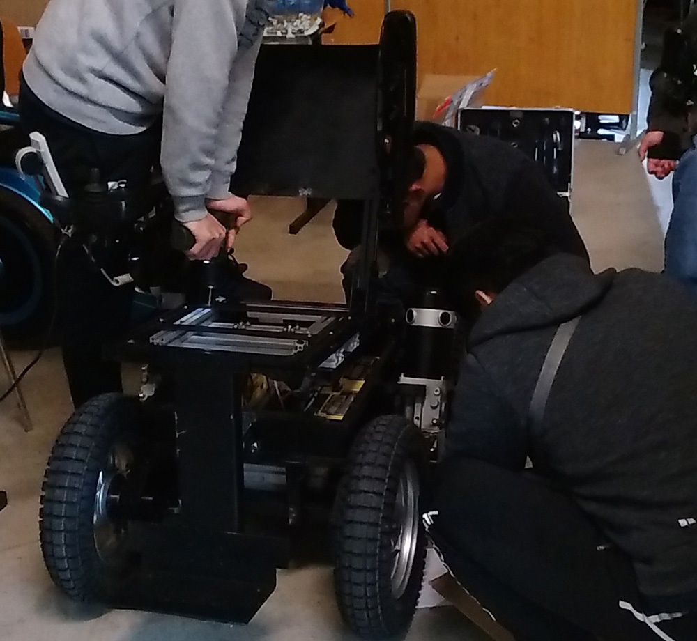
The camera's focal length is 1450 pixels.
The black chassis @ (272, 342) — depth?
2.73 m
need width of the cylindrical metal part @ (429, 338)
0.11 m
Which would measure longer end to end, the tool case @ (531, 137) or the black chassis @ (272, 342)?
The black chassis
How long would the cylindrical metal part @ (429, 338) be if I held it up to a ruler?
0.19 m
Which is of larger size, the black metal frame @ (214, 417) or the metal clamp @ (431, 318)?
The black metal frame
What distance separates the tool case @ (531, 137) from the cylindrical metal part @ (429, 338)?
1.43 m
